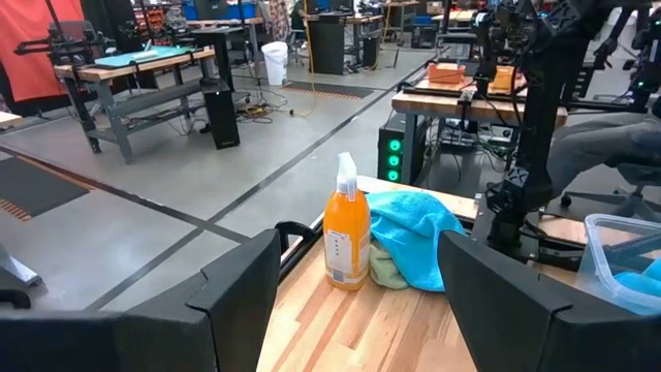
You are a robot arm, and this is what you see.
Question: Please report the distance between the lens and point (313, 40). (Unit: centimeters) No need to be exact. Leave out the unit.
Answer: 574

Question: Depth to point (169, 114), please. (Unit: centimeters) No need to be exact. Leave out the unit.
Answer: 377

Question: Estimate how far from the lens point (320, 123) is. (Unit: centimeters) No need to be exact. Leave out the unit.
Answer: 402

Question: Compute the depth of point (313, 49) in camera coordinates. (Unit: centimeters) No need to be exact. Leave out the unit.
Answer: 580

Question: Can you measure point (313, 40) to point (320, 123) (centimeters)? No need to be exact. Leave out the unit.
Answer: 248

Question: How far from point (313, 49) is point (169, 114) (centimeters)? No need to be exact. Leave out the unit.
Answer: 299

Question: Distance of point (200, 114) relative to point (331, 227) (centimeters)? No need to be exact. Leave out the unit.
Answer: 420

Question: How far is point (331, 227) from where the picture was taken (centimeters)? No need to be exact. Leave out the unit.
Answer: 56

